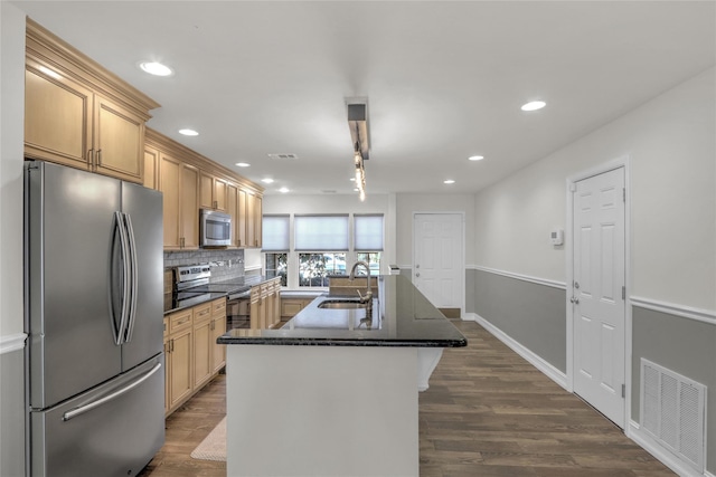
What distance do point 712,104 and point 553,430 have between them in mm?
2451

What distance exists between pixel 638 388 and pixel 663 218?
1249 mm

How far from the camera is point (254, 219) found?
574 cm

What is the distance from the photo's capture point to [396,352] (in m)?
1.81

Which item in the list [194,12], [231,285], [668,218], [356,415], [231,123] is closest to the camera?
[194,12]

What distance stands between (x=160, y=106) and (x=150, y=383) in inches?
74.4

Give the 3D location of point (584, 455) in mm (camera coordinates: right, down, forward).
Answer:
(1574, 1508, 2471)

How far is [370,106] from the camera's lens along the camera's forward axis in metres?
2.56

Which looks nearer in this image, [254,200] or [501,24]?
[501,24]

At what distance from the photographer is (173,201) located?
11.3 feet

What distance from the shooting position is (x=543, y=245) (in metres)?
4.08

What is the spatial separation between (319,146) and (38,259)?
248cm

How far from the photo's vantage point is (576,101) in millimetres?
2479

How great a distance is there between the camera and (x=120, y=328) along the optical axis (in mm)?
1979

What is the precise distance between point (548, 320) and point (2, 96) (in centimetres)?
461

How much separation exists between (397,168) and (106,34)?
11.2 feet

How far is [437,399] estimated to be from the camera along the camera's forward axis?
333 centimetres

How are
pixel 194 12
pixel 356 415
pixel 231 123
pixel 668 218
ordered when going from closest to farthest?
pixel 194 12 < pixel 356 415 < pixel 668 218 < pixel 231 123

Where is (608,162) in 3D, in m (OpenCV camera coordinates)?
(2.08, -0.63, 2.95)

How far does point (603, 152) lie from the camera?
302cm

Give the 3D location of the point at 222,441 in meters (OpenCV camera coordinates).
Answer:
(-1.01, 1.51, 2.63)

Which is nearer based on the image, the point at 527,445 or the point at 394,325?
the point at 394,325

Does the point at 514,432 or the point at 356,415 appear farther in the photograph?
the point at 514,432
